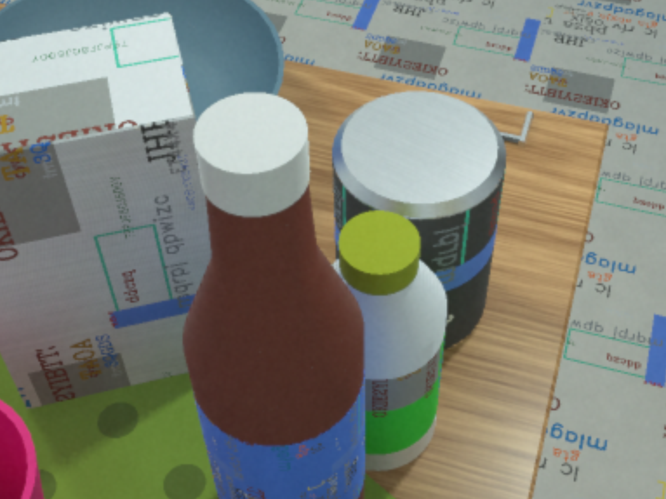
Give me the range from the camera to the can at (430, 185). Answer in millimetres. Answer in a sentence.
From the viewpoint of this photo, the can at (430, 185) is 430 mm away.
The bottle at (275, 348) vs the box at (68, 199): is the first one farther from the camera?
nope
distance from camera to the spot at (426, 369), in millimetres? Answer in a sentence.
The depth of the spot at (426, 369) is 419 mm.
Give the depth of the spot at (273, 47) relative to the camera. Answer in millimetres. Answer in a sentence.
Looking through the camera, the spot at (273, 47) is about 594 mm away.
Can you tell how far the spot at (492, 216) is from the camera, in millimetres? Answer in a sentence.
The camera sees the spot at (492, 216) at a depth of 451 mm.
